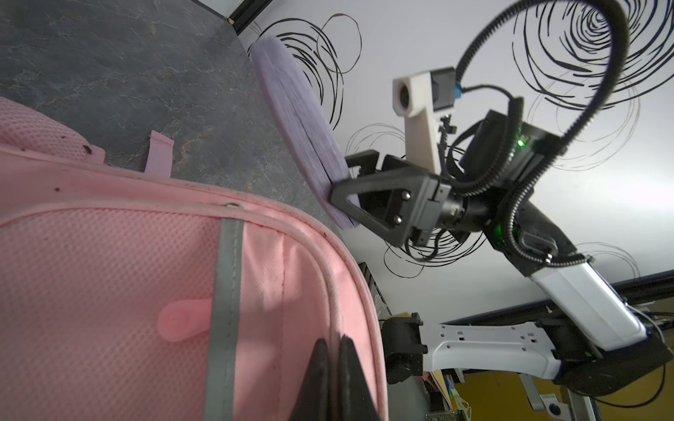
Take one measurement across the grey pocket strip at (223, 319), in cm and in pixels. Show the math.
Real size ≈ 1.0 cm
Edge pixels: (210, 319), (238, 321)
Size in pixels = √((238 - 210)² + (321 - 319)²) = 28 px
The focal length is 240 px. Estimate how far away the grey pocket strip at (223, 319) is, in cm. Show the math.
Depth = focal length × real size / size in pixels = 240 × 1.0 / 28 = 8.6 cm
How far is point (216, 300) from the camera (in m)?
0.091
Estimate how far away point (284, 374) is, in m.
0.089
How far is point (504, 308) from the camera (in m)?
0.680
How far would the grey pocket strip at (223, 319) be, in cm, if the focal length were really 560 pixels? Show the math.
Depth = focal length × real size / size in pixels = 560 × 1.0 / 28 = 20.0 cm
